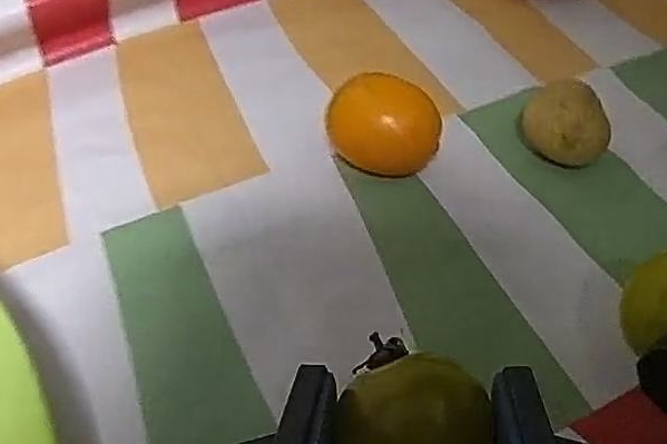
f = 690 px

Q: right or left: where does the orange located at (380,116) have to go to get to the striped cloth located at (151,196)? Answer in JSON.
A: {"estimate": "left"}
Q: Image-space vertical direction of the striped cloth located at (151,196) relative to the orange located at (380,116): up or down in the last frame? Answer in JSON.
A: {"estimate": "down"}
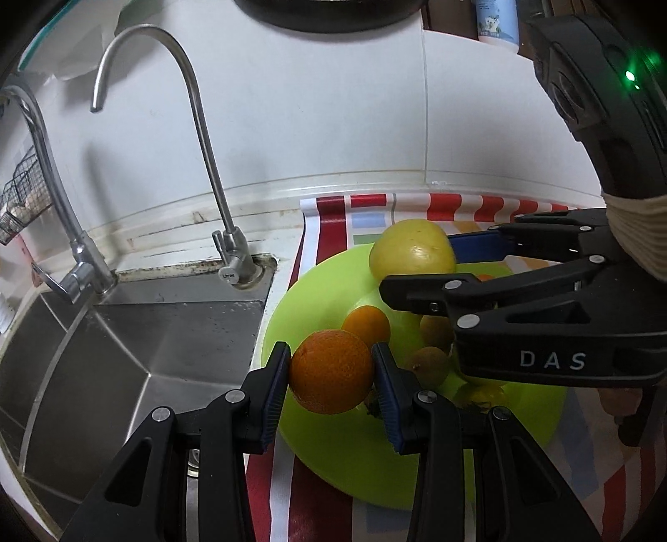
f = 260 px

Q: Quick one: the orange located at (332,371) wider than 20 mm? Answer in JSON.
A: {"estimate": true}
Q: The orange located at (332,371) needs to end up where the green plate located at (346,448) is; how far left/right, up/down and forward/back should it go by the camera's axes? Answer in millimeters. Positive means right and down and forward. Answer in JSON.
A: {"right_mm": 7, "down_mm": 50, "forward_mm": 14}
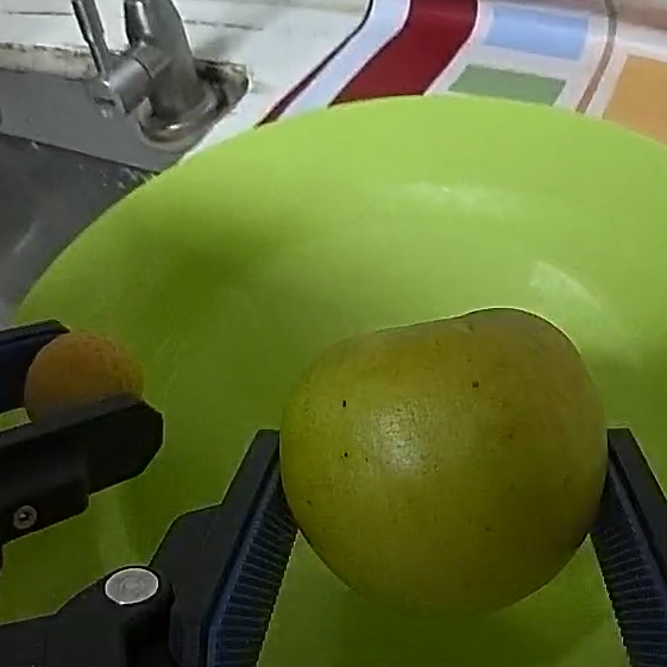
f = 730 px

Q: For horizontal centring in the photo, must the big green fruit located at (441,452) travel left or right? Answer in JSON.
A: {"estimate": "left"}
